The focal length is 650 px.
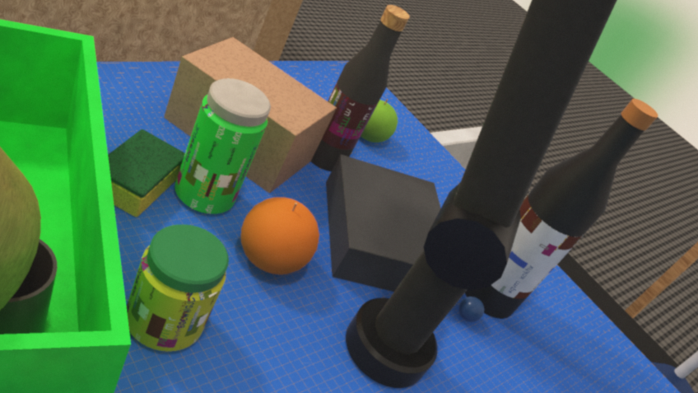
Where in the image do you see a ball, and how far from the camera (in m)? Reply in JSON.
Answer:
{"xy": [471, 309], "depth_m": 0.755}

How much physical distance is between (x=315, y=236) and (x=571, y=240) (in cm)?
28.6

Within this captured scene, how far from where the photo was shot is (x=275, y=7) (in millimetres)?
2487

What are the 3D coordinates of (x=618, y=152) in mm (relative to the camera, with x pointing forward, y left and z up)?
(670, -278, 45)

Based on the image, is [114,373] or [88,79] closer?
[114,373]

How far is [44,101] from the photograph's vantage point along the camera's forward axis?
2.283 ft

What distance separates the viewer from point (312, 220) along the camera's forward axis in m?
0.679

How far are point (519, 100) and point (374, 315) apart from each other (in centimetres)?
28.7

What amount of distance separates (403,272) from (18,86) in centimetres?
45.9

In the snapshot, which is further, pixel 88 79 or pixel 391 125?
pixel 391 125

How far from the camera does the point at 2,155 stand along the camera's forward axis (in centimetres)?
43.5

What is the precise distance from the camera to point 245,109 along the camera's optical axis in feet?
2.126

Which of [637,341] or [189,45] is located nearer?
[189,45]

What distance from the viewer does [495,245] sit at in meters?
0.531

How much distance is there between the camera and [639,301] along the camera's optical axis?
7.369ft

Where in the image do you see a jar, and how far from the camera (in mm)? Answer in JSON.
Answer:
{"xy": [176, 287], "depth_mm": 521}

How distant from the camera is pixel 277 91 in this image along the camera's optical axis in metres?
0.796

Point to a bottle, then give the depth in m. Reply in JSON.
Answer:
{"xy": [360, 90], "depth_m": 0.803}

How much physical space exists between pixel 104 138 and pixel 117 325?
0.650 ft

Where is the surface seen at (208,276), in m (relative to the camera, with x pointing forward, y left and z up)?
(0.530, 0.115, -0.066)

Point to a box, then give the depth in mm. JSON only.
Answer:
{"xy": [286, 117], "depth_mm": 761}
